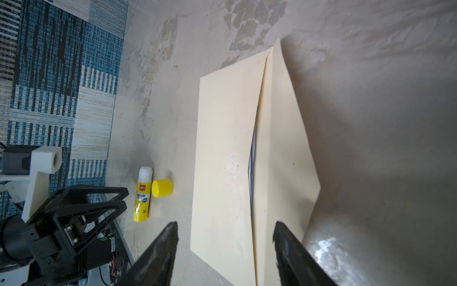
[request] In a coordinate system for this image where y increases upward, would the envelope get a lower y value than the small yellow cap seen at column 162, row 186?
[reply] no
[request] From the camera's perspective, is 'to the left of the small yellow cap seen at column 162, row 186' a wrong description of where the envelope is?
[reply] yes
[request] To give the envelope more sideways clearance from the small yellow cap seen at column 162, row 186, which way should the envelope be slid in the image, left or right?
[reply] right
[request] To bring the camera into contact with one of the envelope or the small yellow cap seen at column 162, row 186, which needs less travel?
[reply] the envelope
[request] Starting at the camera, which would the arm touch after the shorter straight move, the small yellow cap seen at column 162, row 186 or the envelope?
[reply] the envelope
